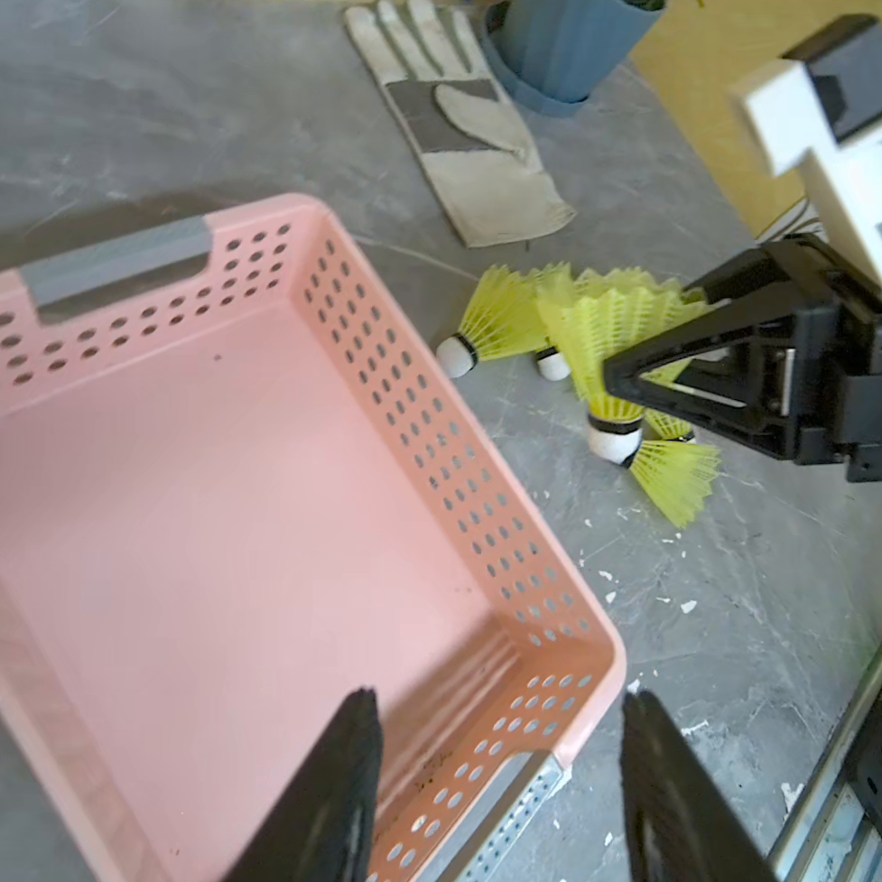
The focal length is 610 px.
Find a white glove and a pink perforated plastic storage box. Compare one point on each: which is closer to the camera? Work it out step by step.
White glove: at (465, 130), depth ≈ 53.9 cm
Pink perforated plastic storage box: at (225, 521), depth ≈ 32.1 cm
Depths: 32.1 < 53.9
Answer: pink perforated plastic storage box
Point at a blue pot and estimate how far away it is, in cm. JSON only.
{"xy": [568, 32], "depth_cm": 55.0}
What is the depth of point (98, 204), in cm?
36.2
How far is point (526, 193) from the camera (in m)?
0.54
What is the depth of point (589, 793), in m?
0.35
